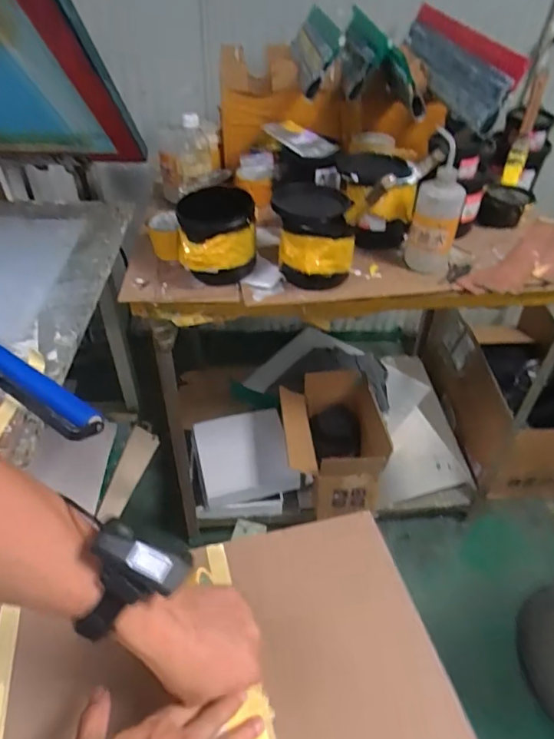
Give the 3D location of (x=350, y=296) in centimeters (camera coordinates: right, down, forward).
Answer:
(12.1, -12.1, 82.0)

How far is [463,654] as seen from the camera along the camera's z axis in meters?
1.241

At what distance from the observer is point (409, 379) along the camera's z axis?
172.6 cm

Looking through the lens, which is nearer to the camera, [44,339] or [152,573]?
[152,573]

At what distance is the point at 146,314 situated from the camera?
835 mm

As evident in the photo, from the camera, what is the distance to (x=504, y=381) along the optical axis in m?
1.633

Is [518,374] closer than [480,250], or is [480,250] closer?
[480,250]

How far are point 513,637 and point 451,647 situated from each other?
0.152 meters

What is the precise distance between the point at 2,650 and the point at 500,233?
3.486 ft

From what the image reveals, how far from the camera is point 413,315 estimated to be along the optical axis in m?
1.962

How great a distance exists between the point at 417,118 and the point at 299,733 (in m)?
1.033

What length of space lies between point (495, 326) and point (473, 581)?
1019 mm

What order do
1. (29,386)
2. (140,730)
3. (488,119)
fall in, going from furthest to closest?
(488,119), (29,386), (140,730)

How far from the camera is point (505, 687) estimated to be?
1.174m

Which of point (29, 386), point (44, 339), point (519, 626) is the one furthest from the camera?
point (519, 626)

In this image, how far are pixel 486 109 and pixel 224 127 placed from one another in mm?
536

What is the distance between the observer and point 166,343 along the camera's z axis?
0.883 metres

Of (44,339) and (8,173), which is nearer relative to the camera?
(44,339)

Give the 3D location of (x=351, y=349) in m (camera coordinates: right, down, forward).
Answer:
(0.259, -0.068, 1.730)

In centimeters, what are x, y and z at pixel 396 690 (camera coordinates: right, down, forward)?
(11.3, 30.2, 46.7)

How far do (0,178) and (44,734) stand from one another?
109.1 cm

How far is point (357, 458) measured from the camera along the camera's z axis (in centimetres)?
110.8

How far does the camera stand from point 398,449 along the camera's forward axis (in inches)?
58.86
